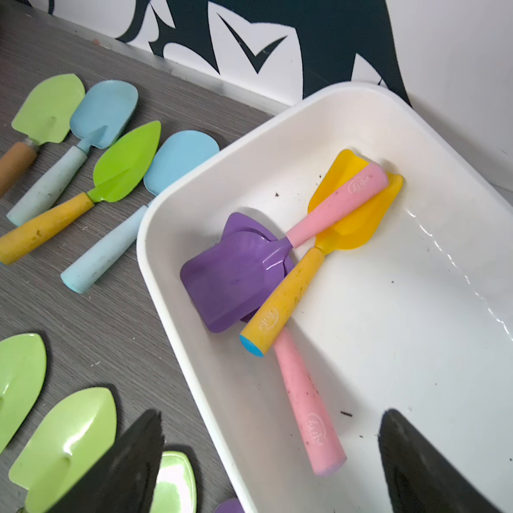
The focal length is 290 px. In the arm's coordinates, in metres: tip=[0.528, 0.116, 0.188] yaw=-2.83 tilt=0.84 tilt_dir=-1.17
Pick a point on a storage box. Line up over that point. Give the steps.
Storage box: pixel (479, 333)
Where the gripper would land: (295, 397)
Offset right in the picture ≈ 0.154 m
Offset up in the picture ≈ 0.046 m
Picture right, in the arm's axes = (cos(yaw), sin(yaw)) = (cos(-2.83), sin(-2.83)) = (-0.952, -0.307)
Picture up, in the arm's axes = (-sin(yaw), cos(yaw)) = (0.307, -0.952)
Move = offset right * picture right + offset up * picture up = 0.154 * (-0.952, -0.307) + 0.046 * (0.307, -0.952) = (-0.132, -0.091) m
Target = tip + move = (0.528, 0.116) + (-0.132, -0.091) = (0.396, 0.025) m
Distance to move = sqrt((-0.132)^2 + (-0.091)^2) = 0.160 m
Lined up already (within 0.02 m)? 0.160 >= 0.02, so no
